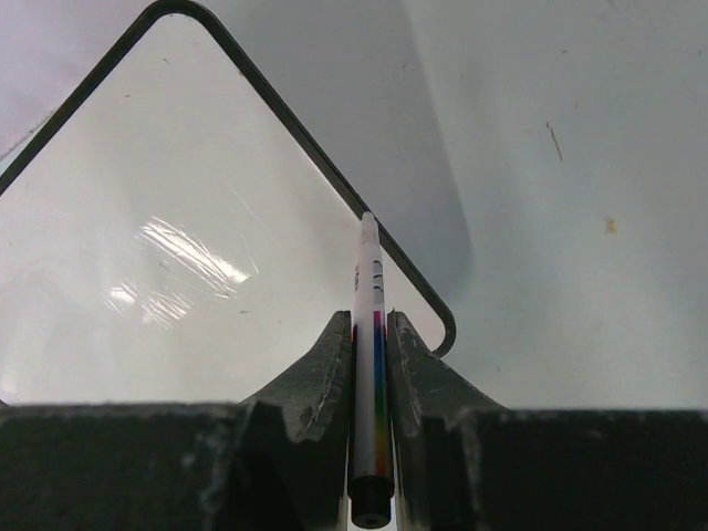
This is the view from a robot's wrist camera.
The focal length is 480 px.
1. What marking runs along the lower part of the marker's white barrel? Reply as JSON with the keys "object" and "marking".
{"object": "marker", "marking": "rainbow-coloured stripes"}
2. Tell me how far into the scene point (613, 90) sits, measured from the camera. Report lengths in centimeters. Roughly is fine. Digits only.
25
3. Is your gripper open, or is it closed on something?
Closed on a marker
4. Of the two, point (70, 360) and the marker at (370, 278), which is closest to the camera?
marker at (370, 278)
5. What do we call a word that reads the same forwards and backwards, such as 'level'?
It is called a palindrome.
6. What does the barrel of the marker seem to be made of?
Plastic
